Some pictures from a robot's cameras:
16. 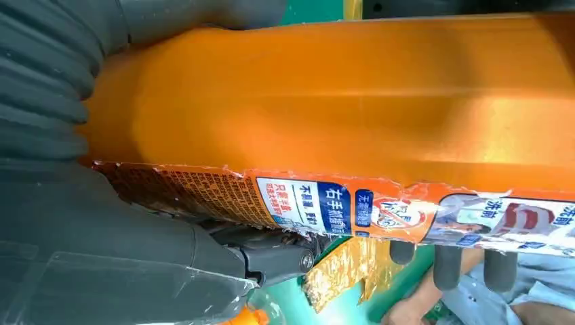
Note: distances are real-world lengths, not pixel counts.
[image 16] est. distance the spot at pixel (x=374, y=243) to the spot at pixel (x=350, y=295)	11.1 centimetres
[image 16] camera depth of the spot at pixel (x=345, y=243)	41.1 centimetres
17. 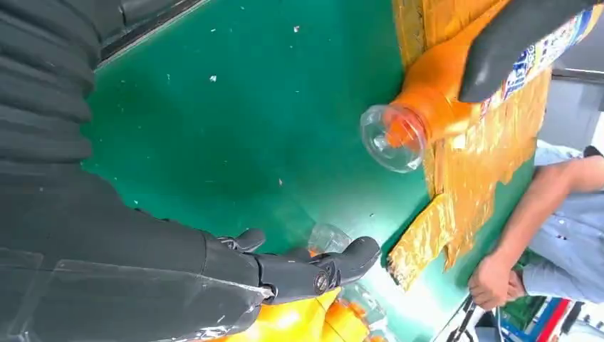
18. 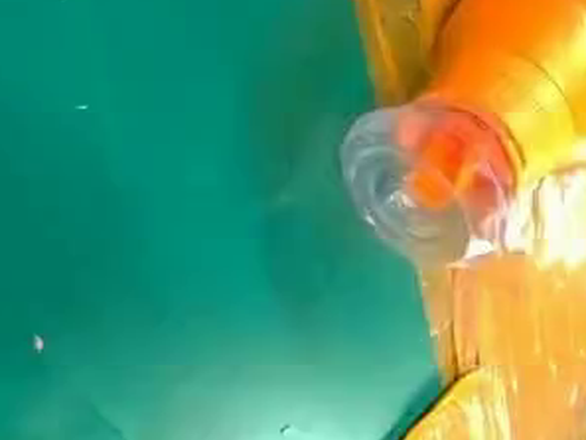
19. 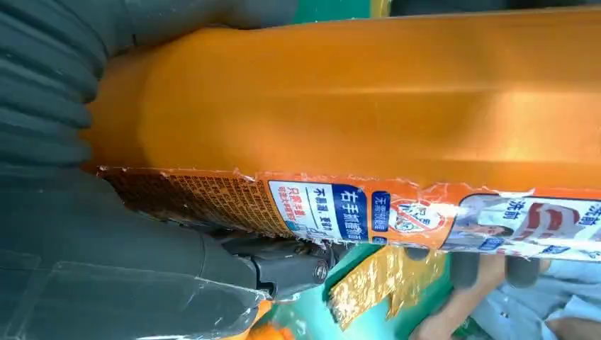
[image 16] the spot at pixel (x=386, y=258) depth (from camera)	51.3 centimetres
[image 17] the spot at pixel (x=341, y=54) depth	22.8 centimetres
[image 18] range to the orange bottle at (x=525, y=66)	30.2 centimetres
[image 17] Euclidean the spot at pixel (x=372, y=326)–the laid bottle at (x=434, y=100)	22.7 centimetres
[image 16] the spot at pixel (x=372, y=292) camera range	55.0 centimetres
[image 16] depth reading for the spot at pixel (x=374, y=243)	46.2 centimetres
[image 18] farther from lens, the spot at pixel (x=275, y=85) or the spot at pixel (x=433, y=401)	The spot at pixel (x=433, y=401)
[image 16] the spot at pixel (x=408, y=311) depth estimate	63.6 centimetres
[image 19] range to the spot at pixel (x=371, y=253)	41.8 centimetres
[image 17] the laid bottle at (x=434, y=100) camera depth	24.3 centimetres
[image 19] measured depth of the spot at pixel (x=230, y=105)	8.4 centimetres
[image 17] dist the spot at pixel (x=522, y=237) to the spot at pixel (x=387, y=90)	57.8 centimetres
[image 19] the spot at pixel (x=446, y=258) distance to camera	58.3 centimetres
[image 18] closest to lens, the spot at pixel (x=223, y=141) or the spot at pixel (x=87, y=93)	The spot at pixel (x=87, y=93)
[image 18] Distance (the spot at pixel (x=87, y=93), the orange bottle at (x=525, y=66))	14.9 centimetres
